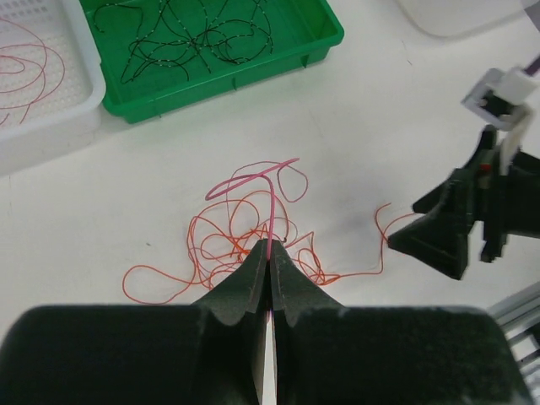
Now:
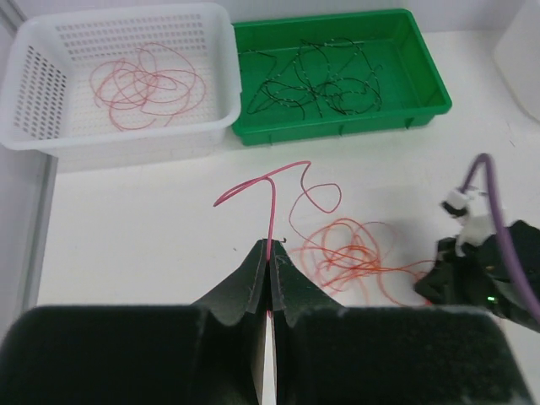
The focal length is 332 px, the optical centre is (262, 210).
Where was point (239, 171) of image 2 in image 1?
[131, 155]
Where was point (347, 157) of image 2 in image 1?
[248, 112]
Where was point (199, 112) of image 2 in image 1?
[64, 95]
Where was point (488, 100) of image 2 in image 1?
[381, 20]
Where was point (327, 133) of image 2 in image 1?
[221, 90]
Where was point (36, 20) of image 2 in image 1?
out of view
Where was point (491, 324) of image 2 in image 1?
on the gripper
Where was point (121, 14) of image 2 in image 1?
out of view
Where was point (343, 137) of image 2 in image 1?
[239, 90]
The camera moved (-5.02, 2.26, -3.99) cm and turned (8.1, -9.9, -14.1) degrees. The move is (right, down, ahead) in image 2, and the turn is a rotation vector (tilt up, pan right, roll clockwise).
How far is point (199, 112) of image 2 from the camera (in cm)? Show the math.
Match in image 1: (64, 95)
Lens distortion: small
Without the rotation = (64, 95) rotated by (-8.1, 9.9, 14.1) degrees = (165, 119)
Disparity in x = 165 - 199 = -34 px
Pixels from centre = 165 - 262 = -97 px
Depth = (focal length × move right - pixels from centre × move ahead) / disparity = (332 × (-5.02) - (-97) × (-3.99)) / (-34) = (-1666.64 - 387.03) / (-34) = -2053.67 / (-34) = 60.4 cm
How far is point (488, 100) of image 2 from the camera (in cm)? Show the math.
Match in image 1: (381, 20)
Lens distortion: too large to triangulate
Depth ≈ 63.0 cm
